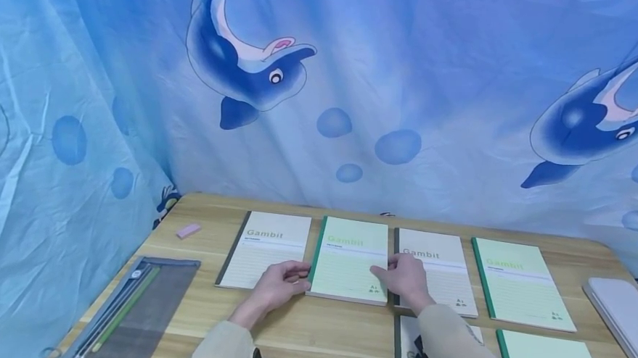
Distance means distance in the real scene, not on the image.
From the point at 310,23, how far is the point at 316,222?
446 mm

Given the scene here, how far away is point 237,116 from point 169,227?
30.3 cm

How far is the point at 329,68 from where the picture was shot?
560 millimetres

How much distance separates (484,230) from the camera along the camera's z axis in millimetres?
757

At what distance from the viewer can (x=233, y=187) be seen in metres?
0.817

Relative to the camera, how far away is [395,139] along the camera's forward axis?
0.633 m

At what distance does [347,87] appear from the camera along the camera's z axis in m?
0.578

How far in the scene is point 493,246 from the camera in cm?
71.6

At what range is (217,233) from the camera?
71.9 cm

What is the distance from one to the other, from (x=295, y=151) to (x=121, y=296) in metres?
0.412

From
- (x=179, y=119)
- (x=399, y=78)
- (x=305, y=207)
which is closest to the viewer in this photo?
(x=399, y=78)

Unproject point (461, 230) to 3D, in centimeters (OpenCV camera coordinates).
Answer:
(32.6, 13.1, 75.5)

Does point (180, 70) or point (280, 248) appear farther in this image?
point (280, 248)

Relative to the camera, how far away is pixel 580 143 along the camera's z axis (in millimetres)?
562

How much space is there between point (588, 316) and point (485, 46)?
55.9 centimetres

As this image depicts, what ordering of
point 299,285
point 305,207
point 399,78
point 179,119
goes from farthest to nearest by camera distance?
1. point 305,207
2. point 179,119
3. point 299,285
4. point 399,78

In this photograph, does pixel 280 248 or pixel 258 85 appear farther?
pixel 280 248

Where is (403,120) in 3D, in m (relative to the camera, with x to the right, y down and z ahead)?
(0.152, -0.119, 0.599)

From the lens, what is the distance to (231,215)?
780 mm

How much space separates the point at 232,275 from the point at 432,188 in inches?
17.38

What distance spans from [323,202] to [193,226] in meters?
0.289

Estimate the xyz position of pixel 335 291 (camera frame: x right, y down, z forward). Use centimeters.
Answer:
(3.0, 22.1, 60.2)
